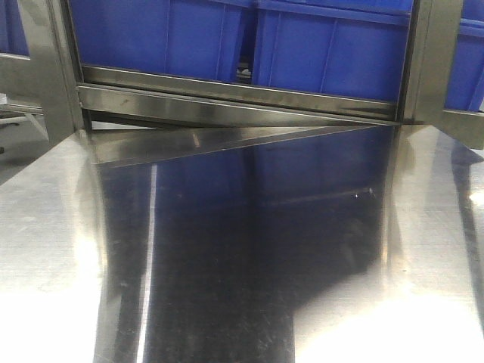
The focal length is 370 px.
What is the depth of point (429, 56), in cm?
61.1
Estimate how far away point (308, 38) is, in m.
0.684
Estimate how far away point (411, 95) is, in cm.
64.4
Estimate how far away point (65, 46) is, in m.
0.611
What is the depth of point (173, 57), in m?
0.721
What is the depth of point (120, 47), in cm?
71.0
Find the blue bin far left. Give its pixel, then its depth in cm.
(13, 36), 69.7 cm
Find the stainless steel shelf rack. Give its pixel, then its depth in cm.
(49, 100), 63.8 cm
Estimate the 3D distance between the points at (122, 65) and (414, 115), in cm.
54.9
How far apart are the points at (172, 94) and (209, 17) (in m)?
0.162
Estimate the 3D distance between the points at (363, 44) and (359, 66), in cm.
3.8
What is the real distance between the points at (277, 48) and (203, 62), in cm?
14.4
